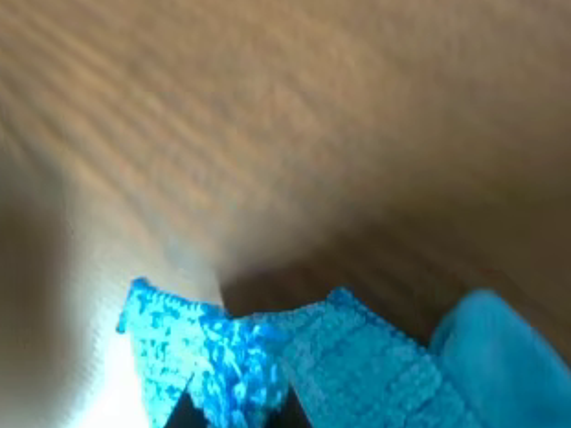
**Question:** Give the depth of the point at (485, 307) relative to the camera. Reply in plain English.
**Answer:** The distance from the camera to the point at (485, 307) is 252 mm.

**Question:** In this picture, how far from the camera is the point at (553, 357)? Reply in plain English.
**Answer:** Measured from the camera, the point at (553, 357) is 248 mm away.

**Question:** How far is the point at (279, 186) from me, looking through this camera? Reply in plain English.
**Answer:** Measured from the camera, the point at (279, 186) is 278 mm away.

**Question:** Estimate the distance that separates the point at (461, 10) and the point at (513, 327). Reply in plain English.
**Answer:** The Euclidean distance from the point at (461, 10) to the point at (513, 327) measures 143 mm.

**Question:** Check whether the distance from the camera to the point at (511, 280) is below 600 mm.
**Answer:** yes

